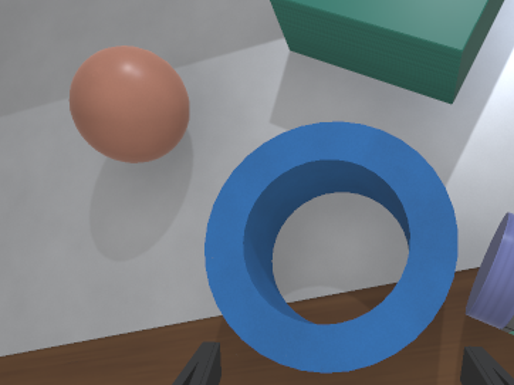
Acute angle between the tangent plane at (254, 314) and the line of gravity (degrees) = 90
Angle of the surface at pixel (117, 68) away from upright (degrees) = 69
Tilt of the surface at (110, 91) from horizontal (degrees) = 23
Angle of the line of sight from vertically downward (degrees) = 27
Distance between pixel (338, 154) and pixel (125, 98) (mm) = 116
